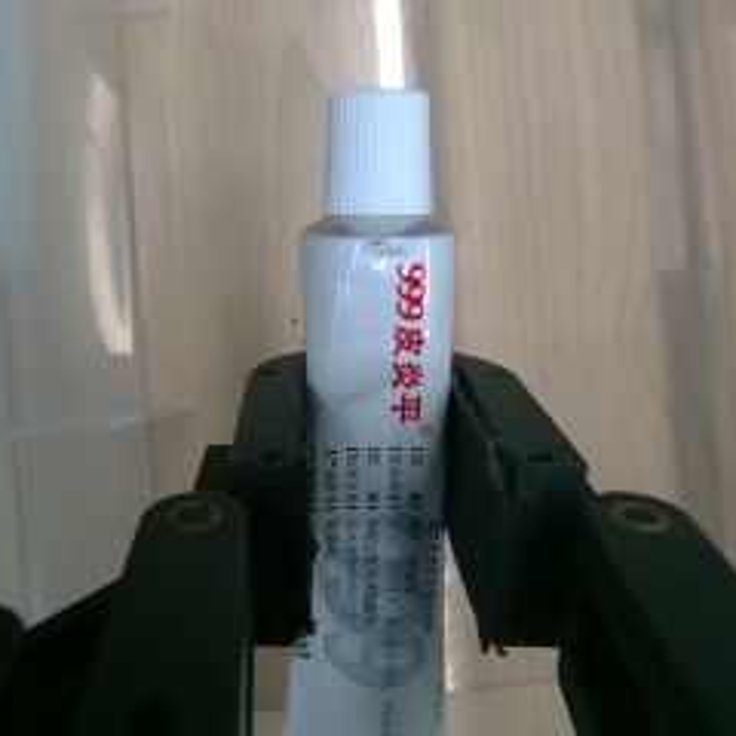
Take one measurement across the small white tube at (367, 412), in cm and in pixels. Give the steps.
Actual size ≈ 1.8 cm
Opposite edges: (317, 411), (446, 414)
Apparent size = √((446 - 317)² + (414 - 411)²) = 129 px
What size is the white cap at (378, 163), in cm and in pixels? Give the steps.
Actual size ≈ 1.6 cm
Opposite edges: (378, 90), (378, 213)
Apparent size = 213 - 90 = 123 px
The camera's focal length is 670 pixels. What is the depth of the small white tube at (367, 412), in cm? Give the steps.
Depth = focal length × actual size / apparent size = 670 × 1.8 / 129 = 9.3 cm
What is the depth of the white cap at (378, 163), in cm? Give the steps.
Depth = focal length × actual size / apparent size = 670 × 1.6 / 123 = 8.7 cm
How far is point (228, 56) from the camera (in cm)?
20.3
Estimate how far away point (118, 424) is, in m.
0.20
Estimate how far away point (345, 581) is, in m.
0.09
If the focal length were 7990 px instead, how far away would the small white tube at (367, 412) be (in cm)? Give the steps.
Depth = focal length × actual size / apparent size = 7990 × 1.8 / 129 = 111.5 cm
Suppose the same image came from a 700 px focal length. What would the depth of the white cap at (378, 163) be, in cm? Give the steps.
Depth = focal length × actual size / apparent size = 700 × 1.6 / 123 = 9.1 cm
